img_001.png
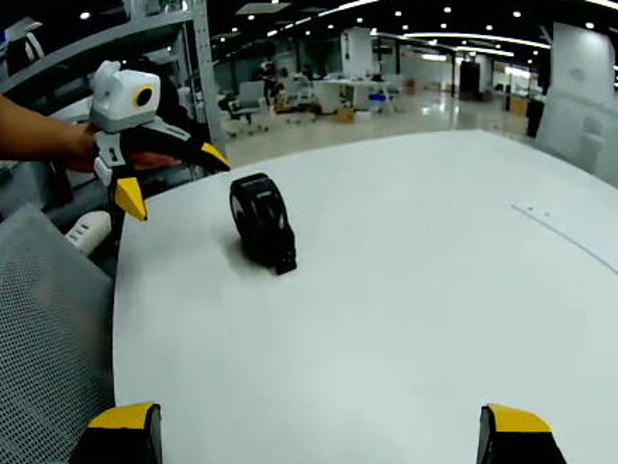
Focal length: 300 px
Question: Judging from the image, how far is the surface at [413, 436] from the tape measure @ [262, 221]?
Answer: 9.1 inches

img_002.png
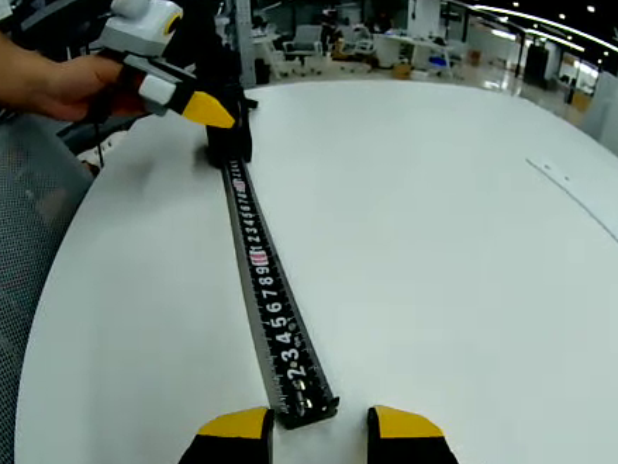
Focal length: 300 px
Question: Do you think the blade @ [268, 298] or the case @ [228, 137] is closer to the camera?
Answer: the blade

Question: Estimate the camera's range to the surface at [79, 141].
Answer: 35.3 inches

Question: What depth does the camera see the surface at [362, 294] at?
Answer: 6.7 inches

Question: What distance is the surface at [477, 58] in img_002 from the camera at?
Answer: 167.2 inches

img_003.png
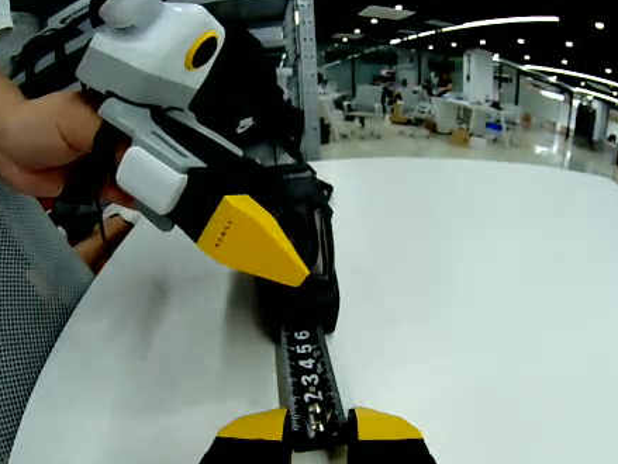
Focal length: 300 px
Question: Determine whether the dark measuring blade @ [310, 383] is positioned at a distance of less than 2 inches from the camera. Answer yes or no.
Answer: no

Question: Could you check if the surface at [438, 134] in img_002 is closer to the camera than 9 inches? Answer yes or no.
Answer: no

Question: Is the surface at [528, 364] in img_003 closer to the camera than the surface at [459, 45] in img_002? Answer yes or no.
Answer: yes

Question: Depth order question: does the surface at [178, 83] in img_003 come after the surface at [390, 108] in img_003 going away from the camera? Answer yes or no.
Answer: no

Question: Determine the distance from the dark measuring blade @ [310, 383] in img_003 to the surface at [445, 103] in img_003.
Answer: 199.0 inches

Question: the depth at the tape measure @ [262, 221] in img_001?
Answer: 11.6 inches

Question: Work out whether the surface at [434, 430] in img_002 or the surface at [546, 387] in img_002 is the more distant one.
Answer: the surface at [546, 387] in img_002

